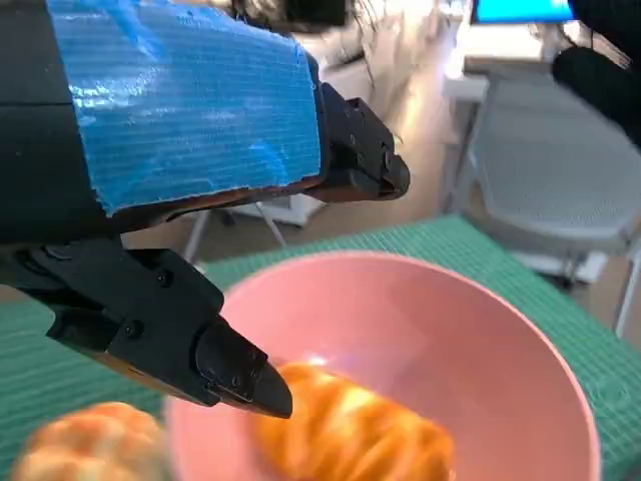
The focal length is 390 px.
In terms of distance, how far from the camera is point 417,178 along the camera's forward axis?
6.455ft

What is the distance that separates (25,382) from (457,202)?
3.166 feet

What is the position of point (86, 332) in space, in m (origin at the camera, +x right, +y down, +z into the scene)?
(-0.044, 0.017, 0.073)

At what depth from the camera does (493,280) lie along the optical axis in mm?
396

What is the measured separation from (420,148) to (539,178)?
1458mm

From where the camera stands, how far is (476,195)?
1004 millimetres

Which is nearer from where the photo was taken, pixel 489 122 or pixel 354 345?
pixel 354 345

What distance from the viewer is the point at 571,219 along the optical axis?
0.94m

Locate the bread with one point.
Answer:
(352, 432)

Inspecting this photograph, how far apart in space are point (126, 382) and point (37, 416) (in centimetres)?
5.7

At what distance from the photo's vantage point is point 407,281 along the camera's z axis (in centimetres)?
27.1

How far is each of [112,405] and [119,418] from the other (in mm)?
12

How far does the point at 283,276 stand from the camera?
25.5cm

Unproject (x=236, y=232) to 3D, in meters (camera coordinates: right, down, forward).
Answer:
(-0.336, -0.041, 1.604)

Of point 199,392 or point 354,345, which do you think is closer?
point 199,392

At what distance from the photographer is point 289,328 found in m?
0.26

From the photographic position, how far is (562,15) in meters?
0.95

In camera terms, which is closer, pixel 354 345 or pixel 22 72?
pixel 22 72
